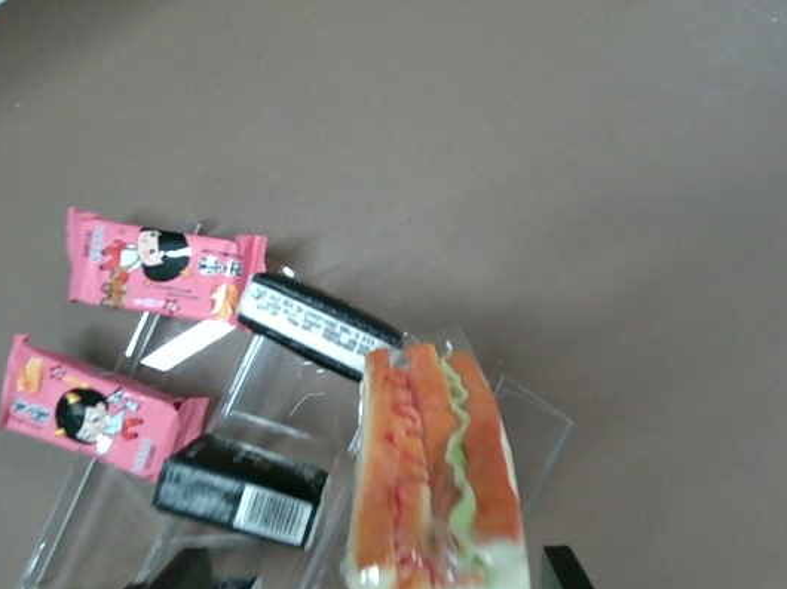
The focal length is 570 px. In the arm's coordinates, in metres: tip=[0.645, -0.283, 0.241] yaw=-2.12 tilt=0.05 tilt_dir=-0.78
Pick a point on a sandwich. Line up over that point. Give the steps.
Sandwich: pixel (432, 506)
Where the gripper would land: (382, 552)
Error right in the image ≈ 0.015 m
Error up in the image ≈ 0.008 m
Image right, in the arm's axes = (cos(yaw), sin(yaw)) = (cos(-2.12), sin(-2.12)) = (-0.522, -0.853)
Image up, in the arm's axes = (-sin(yaw), cos(yaw)) = (0.853, -0.522)
Move = error right * image right + error up * image up = 0.015 * (-0.522, -0.853) + 0.008 * (0.853, -0.522) = (-0.001, -0.017) m
Target = tip + move = (0.645, -0.283) + (-0.001, -0.017) = (0.644, -0.300) m
Distance to move = sqrt((-0.001)^2 + (-0.017)^2) = 0.017 m
Lined up before the move (within 0.02 m)? 0.017 < 0.02, so yes
